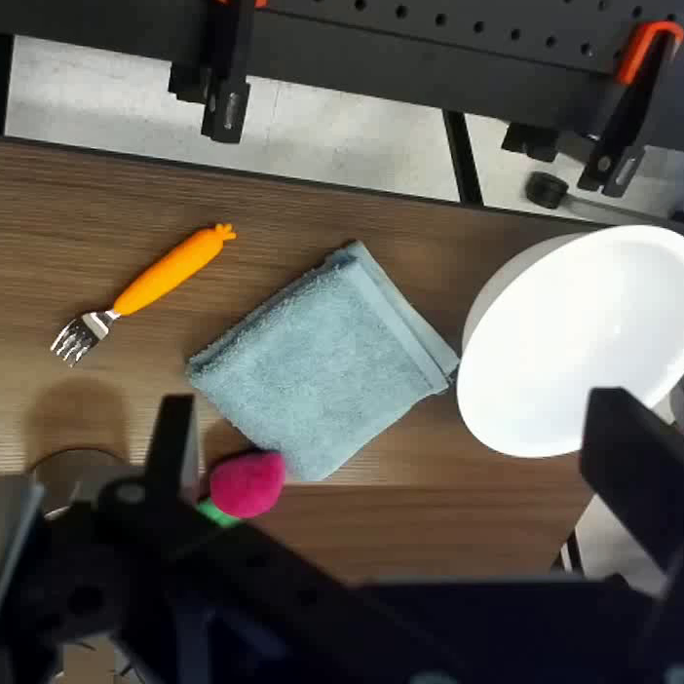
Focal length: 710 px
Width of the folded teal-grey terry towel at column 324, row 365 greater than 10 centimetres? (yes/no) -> yes
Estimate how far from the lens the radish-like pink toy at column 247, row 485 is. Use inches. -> roughly 23.5 inches
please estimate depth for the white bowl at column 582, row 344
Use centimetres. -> roughly 61.1 centimetres
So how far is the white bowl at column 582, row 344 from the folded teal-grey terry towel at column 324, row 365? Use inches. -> roughly 9.0 inches
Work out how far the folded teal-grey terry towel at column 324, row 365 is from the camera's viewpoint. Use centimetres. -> roughly 56.7 centimetres
